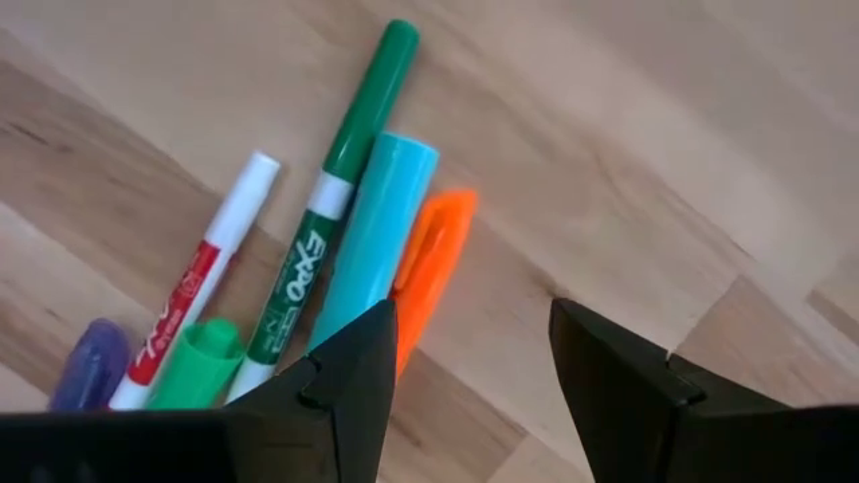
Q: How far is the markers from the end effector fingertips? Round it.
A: 4 cm
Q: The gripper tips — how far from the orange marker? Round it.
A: 2 cm
